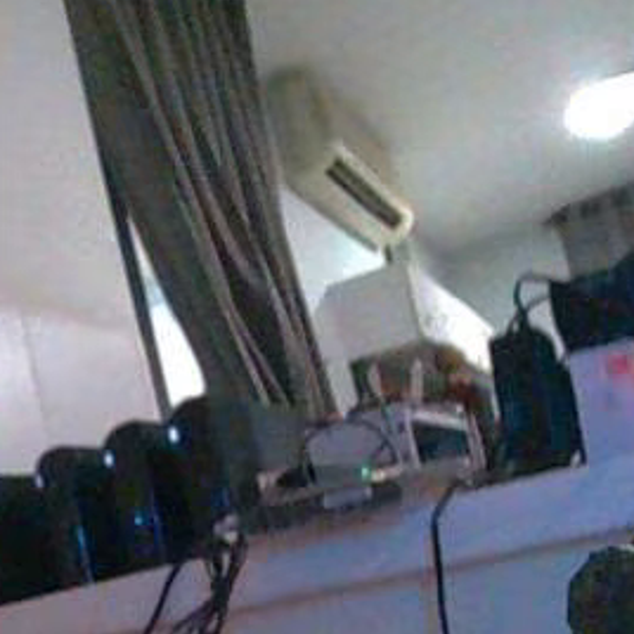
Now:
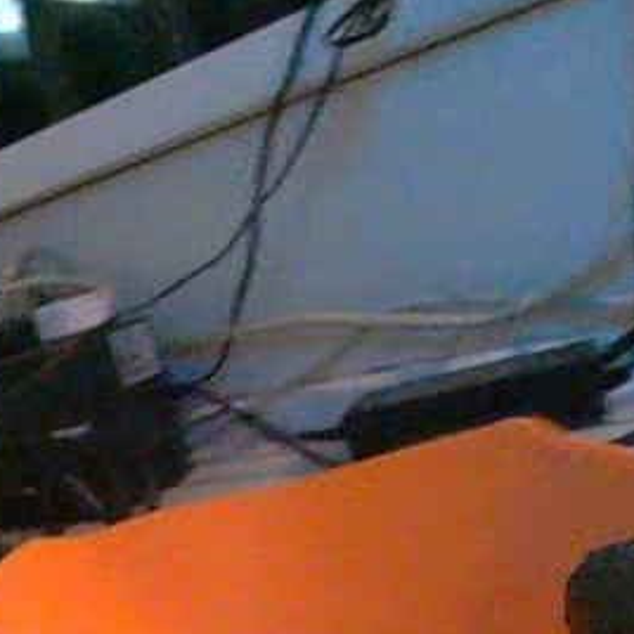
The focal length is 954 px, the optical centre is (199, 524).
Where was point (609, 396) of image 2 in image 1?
out of view
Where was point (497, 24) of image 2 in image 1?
[323, 601]
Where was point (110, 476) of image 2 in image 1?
out of view
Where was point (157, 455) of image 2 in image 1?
out of view
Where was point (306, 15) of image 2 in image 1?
[171, 573]
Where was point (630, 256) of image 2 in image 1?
out of view
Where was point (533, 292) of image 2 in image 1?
out of view
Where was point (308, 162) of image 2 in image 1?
out of view
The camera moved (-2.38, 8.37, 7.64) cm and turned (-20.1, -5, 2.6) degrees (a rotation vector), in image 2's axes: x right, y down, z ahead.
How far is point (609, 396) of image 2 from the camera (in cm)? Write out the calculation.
In image 1: out of view, so can't triangulate
Estimated depth ≈ 45.2 cm
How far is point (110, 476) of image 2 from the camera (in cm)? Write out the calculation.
In image 1: out of view, so can't triangulate
Estimated depth ≈ 53.5 cm
